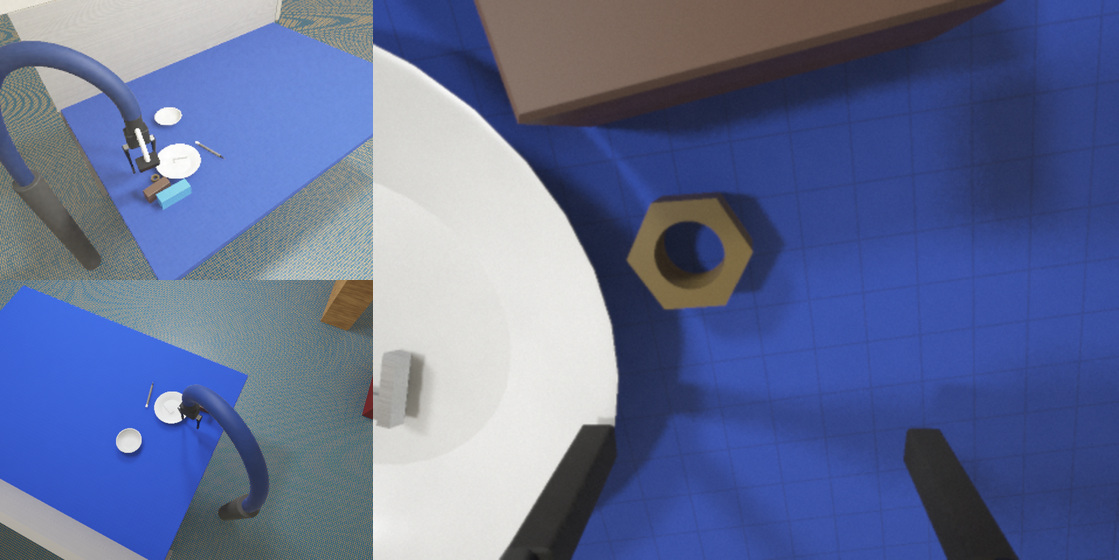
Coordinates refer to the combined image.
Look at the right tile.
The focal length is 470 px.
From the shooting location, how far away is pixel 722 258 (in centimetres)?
12.4

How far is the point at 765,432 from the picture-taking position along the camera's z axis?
140 mm

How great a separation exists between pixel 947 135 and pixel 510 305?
11.8 centimetres

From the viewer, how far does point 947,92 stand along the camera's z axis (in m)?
0.112

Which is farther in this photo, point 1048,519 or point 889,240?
point 1048,519

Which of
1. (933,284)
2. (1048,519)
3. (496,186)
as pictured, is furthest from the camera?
(1048,519)

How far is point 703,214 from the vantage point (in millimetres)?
107

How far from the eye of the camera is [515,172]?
9.8 cm

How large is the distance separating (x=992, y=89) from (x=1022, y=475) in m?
0.112

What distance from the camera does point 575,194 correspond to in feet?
0.392

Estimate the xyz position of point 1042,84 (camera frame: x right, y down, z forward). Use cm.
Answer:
(7.0, -4.6, 11.1)

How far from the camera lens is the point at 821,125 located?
11.4 cm

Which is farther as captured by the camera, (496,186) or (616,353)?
(616,353)

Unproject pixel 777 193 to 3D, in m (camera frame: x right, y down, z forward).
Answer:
(0.008, -0.022, 0.119)

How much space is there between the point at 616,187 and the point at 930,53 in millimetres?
81

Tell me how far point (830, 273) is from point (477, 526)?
121mm

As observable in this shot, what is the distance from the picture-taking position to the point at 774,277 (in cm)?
12.5
